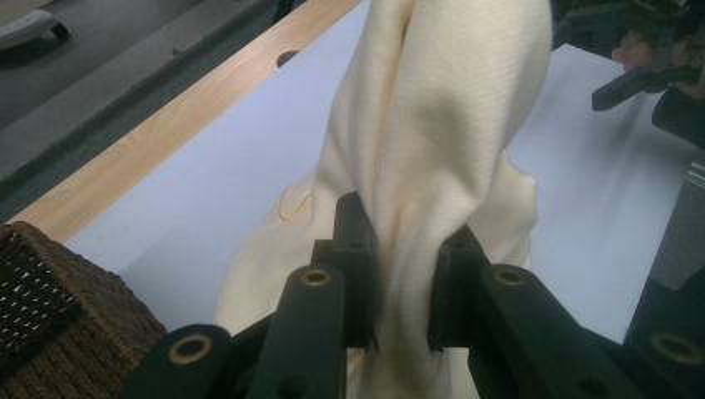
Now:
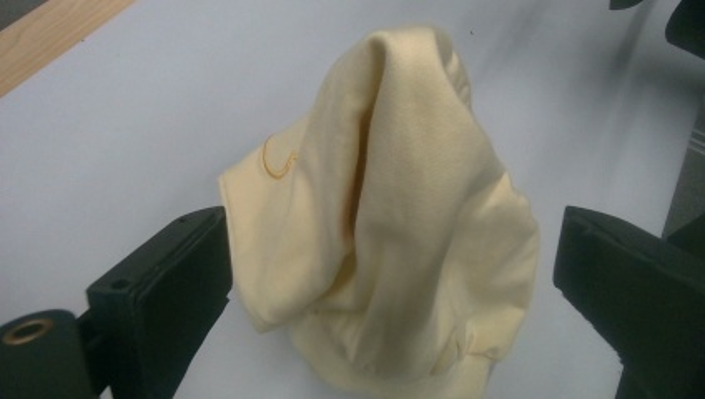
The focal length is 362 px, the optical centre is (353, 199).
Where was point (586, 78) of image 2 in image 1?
[592, 148]
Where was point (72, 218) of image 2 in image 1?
[219, 236]
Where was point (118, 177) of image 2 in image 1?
[248, 209]
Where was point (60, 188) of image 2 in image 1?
[211, 216]
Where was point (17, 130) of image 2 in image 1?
[182, 175]
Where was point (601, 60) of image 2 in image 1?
[605, 133]
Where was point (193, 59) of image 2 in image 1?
[296, 127]
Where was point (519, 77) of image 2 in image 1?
[538, 145]
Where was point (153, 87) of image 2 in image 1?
[270, 147]
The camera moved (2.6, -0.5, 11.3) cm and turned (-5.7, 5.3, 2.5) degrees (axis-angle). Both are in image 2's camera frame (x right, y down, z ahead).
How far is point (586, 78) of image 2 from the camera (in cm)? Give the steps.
Same point in image 1: (592, 148)
Lens distortion: small
With the camera's turn undone = (592, 148) rotated by (5.7, -5.3, -2.5) degrees = (548, 105)
Shift in x = 548 - 586 = -38 px
Pixels from centre = 548 - 353 = 195 px
Depth = (focal length * move right - pixels from centre * move ahead) / shift = (362 * 2.6 - 195 * 11.3) / (-38) = (941.2 - 2203.5) / (-38) = -1262.3 / (-38) = 33.2 cm
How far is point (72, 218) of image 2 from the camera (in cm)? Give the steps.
Same point in image 1: (219, 236)
Lens distortion: small
With the camera's turn undone = (219, 236) rotated by (5.7, -5.3, -2.5) degrees = (181, 207)
Shift in x = 181 - 72 = 109 px
Pixels from centre = 181 - 353 = -172 px
Depth = (focal length * move right - pixels from centre * move ahead) / shift = (362 * 2.6 - (-172) * 11.3) / 109 = (941.2 - (-1943.6)) / 109 = 2884.8 / 109 = 26.5 cm
